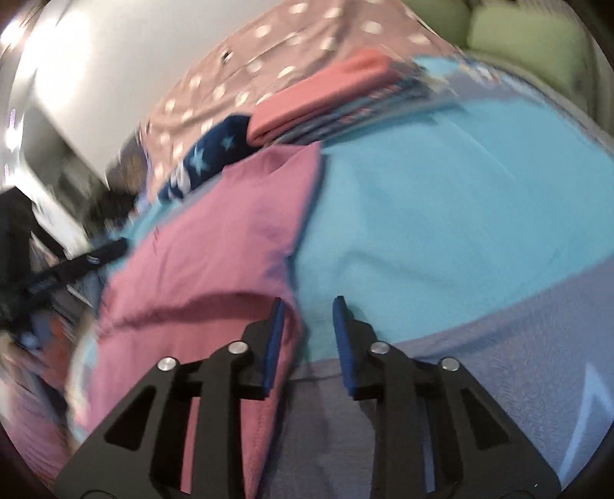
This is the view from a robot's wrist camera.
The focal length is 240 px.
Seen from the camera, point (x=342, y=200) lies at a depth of 17 centimeters.
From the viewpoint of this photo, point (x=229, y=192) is 26 centimeters away.
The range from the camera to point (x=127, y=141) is 102 centimeters.
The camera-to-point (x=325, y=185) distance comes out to 19 centimeters.
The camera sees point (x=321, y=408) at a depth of 9 centimeters.
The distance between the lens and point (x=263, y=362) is 8 centimeters.
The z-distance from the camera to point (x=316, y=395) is 9 centimeters.
